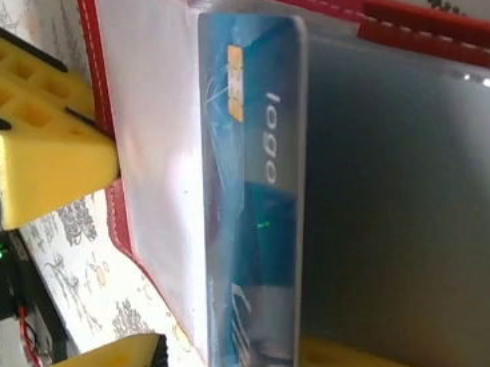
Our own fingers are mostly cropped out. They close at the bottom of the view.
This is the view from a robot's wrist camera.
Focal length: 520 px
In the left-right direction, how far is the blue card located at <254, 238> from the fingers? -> right by 0.4 cm
